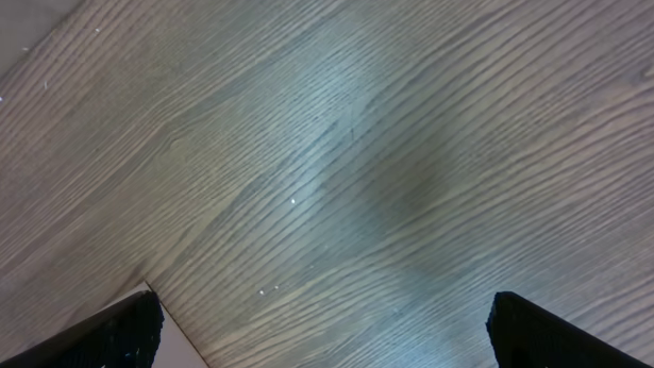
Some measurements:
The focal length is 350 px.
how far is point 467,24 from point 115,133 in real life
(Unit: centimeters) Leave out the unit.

37.3

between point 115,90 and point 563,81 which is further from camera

point 115,90

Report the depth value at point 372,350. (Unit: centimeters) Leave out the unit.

36.4

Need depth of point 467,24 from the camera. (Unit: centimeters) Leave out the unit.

31.6

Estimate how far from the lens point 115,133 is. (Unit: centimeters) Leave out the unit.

36.8

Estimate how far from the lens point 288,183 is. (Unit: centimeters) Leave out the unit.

35.3

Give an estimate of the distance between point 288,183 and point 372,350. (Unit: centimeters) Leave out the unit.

19.7

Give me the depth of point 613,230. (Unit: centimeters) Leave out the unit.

32.3

